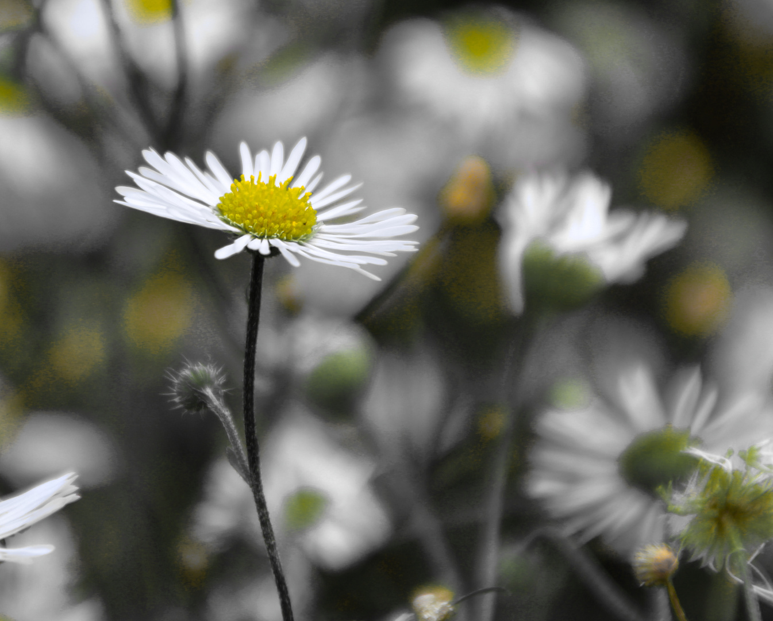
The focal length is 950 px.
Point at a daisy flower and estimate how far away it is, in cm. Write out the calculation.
Pixel: (271, 207)
Endpoints: (127, 172), (415, 242)
Span in pixels = √((415 − 127)² + (242 − 172)²) = 296 px
Physical span ≈ 2.3 cm
Depth = focal length × physical span / span in pixels = 950 × 2.3 / 296 = 7.4 cm
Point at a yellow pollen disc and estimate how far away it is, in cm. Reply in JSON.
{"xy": [268, 209], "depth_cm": 7.2}
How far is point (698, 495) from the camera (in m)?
0.06
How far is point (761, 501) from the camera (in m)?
0.06
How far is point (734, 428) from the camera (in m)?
0.08
